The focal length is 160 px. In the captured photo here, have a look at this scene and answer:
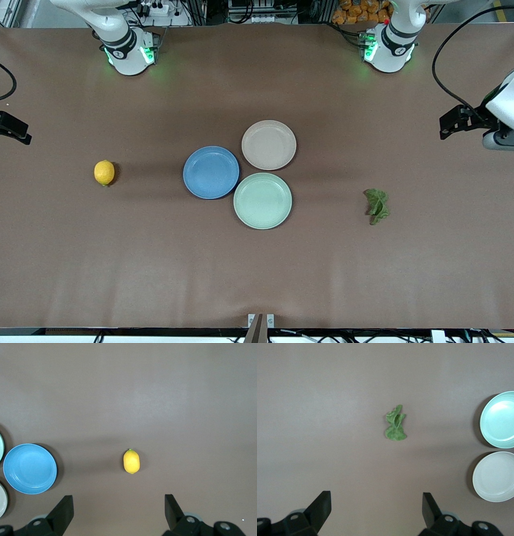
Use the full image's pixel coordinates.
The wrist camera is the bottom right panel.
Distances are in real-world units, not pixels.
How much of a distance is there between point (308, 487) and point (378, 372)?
50.5cm

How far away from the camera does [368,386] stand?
0.545m

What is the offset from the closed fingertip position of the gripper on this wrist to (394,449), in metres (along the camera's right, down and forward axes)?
(0.041, -0.031, 0.417)

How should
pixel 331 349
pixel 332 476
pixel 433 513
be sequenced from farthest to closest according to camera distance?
pixel 332 476 > pixel 331 349 > pixel 433 513

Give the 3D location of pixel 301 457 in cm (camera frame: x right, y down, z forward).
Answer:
(-32.2, 6.3, 58.6)

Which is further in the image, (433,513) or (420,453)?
(420,453)

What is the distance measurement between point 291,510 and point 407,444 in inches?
21.14

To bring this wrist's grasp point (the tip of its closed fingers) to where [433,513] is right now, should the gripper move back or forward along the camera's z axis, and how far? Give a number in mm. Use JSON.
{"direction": "back", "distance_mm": 49}

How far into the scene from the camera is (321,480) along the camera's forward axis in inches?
23.63

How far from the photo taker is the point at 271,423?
56.5cm

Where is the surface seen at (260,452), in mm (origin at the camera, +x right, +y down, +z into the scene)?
(-477, 41, 582)

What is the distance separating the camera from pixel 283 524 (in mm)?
99

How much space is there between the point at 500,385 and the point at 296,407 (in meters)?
0.729

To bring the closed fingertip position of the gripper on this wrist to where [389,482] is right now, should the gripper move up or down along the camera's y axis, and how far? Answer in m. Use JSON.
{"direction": "down", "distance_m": 0.098}

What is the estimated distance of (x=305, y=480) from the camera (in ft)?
1.969

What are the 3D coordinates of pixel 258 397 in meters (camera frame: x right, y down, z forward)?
(-0.457, -0.156, 0.550)

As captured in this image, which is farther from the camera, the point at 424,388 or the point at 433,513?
the point at 424,388

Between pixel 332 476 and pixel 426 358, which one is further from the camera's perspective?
pixel 332 476

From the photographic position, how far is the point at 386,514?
0.623m

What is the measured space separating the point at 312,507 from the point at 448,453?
1.797 ft

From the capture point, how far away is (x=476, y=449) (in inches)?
22.81

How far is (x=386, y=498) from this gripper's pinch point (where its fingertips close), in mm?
476

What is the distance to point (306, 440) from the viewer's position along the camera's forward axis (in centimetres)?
57.5

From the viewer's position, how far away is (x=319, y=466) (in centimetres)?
59.1

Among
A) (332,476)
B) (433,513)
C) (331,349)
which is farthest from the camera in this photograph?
(332,476)

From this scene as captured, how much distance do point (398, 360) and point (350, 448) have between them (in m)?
0.354

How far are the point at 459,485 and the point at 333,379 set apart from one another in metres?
0.609
